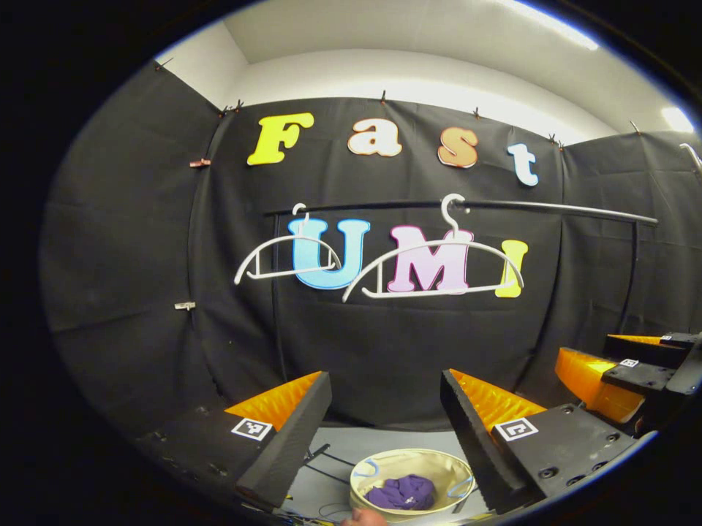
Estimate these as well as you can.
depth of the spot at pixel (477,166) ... 772 millimeters
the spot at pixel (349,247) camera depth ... 859 millimeters
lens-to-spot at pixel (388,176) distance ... 847 millimeters
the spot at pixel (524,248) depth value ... 751 millimeters
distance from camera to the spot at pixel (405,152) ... 832 millimeters
